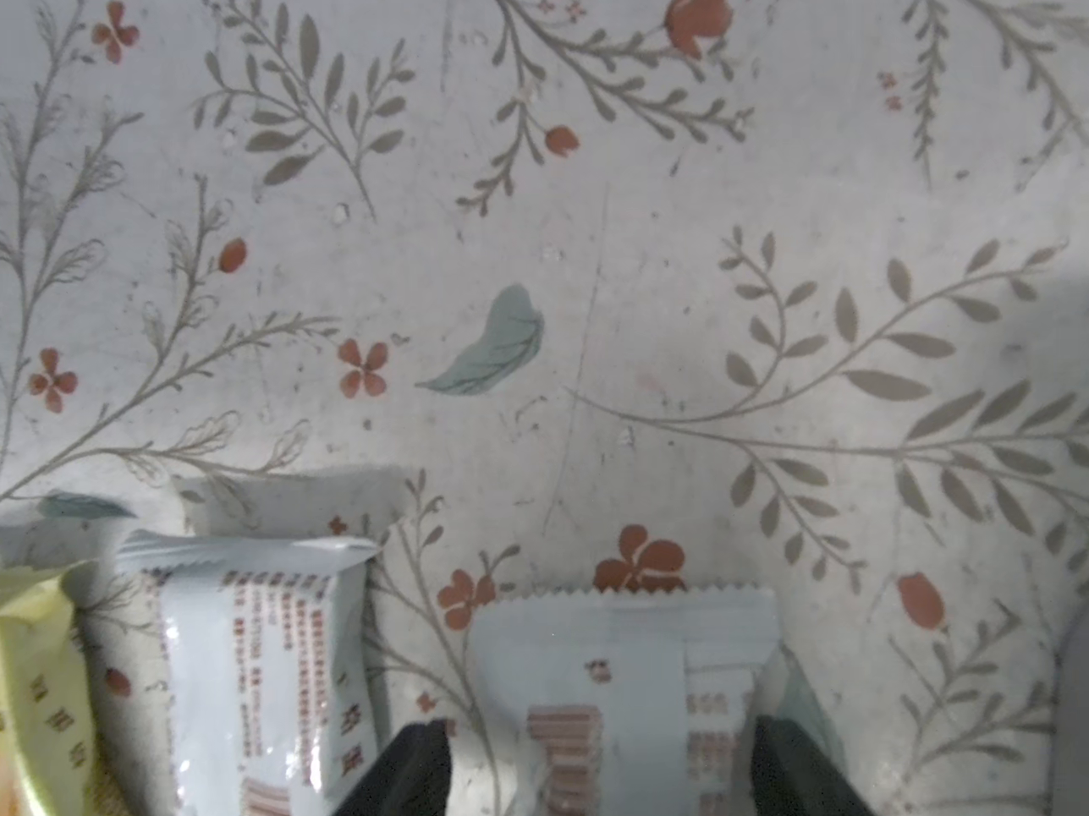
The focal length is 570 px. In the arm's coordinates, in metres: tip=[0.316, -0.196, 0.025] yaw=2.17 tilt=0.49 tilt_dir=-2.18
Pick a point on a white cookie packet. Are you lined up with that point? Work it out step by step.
White cookie packet: pixel (599, 651)
Going straight down, the gripper lands at: (592, 751)
Offset right in the picture ≈ 0.001 m
Offset up in the picture ≈ 0.015 m
Picture right, in the arm's axes = (cos(yaw), sin(yaw)) = (cos(2.17), sin(2.17)) = (-0.564, 0.826)
Picture up, in the arm's axes = (-sin(yaw), cos(yaw)) = (-0.826, -0.564)
Move = offset right × picture right + offset up × picture up = 0.001 × (-0.564, 0.826) + 0.015 × (-0.826, -0.564) = (-0.013, -0.008) m
Goal = tip + move = (0.316, -0.196) + (-0.013, -0.008) = (0.303, -0.204) m
Distance to move = √((-0.013)² + (-0.008)²) = 0.015 m
Lined up (within 0.02 m)? 0.015 < 0.02, so yes
